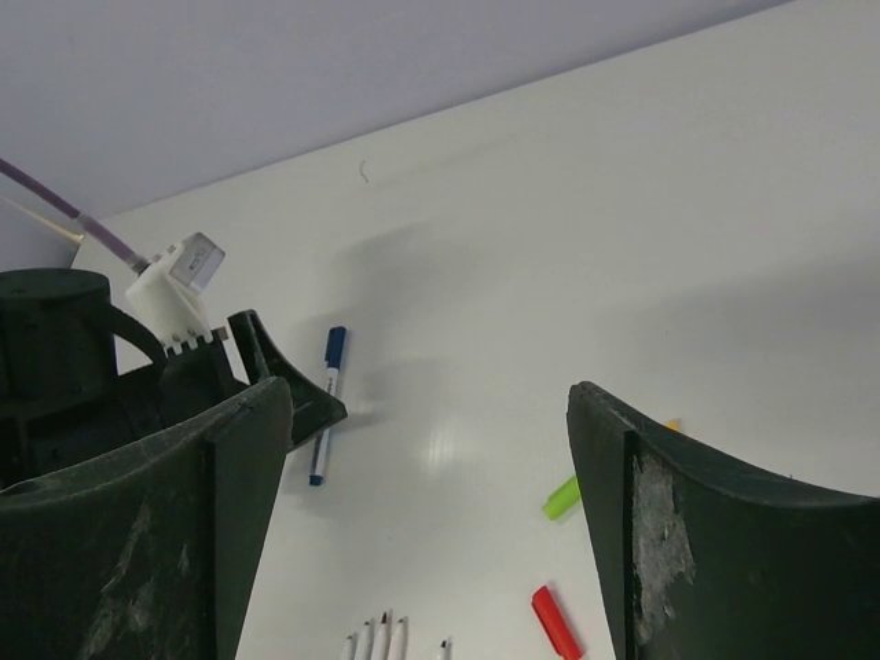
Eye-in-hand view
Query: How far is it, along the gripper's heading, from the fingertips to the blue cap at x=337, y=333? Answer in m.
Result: 0.220m.
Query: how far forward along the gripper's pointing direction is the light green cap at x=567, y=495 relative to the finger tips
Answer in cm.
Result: 5.4cm.
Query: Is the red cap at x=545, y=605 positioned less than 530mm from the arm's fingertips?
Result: Yes.
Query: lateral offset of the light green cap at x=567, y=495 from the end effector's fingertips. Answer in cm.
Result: 7.8cm to the right.
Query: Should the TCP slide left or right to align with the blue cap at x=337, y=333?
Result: Left.
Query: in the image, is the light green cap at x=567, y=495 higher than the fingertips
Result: No.
